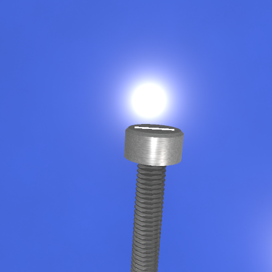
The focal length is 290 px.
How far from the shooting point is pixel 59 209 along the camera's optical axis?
0.754 ft

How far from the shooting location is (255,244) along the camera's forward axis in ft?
0.749

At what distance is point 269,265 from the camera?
9.09 inches

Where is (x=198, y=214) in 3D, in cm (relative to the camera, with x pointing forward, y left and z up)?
(22.5, -4.7, -5.9)

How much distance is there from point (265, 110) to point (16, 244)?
0.218m

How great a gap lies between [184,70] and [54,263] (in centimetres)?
18.5

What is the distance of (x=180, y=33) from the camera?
20.0 cm

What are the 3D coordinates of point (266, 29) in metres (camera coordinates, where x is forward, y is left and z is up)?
(0.197, -0.084, 0.068)

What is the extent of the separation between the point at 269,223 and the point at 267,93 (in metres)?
0.095

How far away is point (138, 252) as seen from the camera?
206 mm

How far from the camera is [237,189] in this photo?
220mm

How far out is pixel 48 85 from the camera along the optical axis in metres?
0.210

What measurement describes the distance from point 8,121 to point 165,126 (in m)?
0.118

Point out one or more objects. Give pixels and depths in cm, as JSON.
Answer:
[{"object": "bolt", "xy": [150, 193], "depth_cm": 19.5}]

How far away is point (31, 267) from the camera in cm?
24.2
